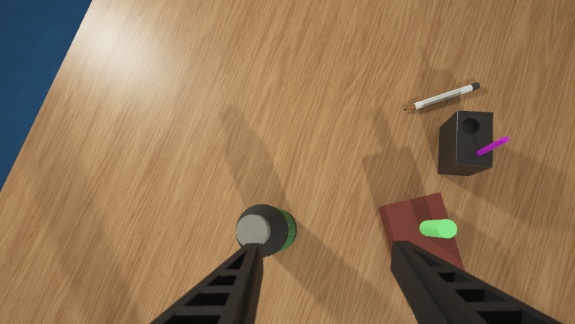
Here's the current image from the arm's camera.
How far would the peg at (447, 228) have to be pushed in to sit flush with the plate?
~6.0 centimetres.
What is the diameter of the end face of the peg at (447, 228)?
~1.6 centimetres.
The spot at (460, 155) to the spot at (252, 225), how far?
~23.0 centimetres.
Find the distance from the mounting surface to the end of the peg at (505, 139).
~5.3 centimetres.
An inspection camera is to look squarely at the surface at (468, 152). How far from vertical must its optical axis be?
~0°.
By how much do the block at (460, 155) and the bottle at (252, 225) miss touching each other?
~18.9 centimetres.
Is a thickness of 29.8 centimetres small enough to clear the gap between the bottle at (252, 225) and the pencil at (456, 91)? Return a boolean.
False
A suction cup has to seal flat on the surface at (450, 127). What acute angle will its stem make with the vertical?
~90°.
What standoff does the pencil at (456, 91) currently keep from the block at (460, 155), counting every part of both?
~3.2 centimetres.
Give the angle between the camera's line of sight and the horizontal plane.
~75°.
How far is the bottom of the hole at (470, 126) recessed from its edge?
~0.8 centimetres.
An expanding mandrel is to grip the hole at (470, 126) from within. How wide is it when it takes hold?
~1.8 centimetres.
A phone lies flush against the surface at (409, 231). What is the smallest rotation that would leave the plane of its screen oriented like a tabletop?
~0°.
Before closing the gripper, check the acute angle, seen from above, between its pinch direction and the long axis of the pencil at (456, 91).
~16°.
